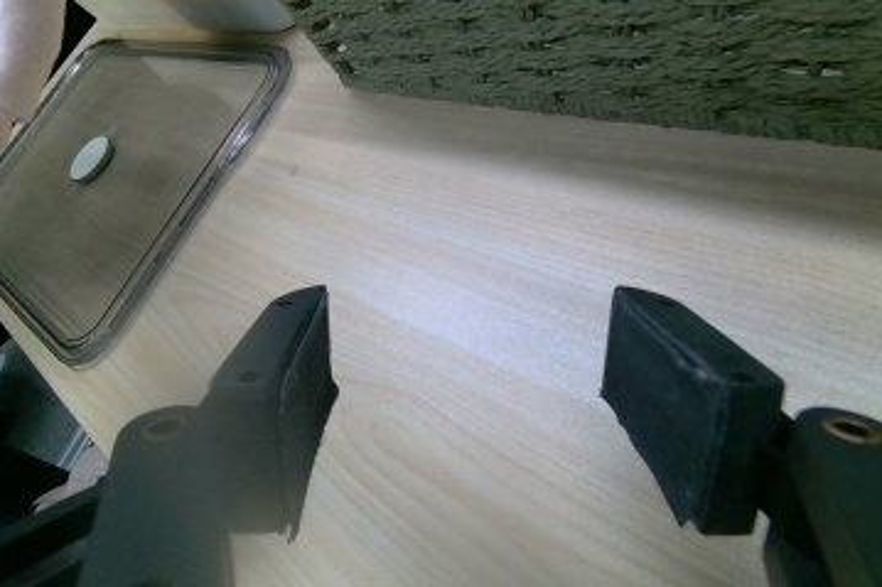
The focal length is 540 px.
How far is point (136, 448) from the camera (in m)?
0.06
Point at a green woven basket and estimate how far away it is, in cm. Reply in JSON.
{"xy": [784, 67], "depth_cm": 12.8}
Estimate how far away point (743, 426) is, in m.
0.07
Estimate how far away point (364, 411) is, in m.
0.17
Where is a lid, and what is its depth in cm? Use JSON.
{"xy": [79, 209], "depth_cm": 34.1}
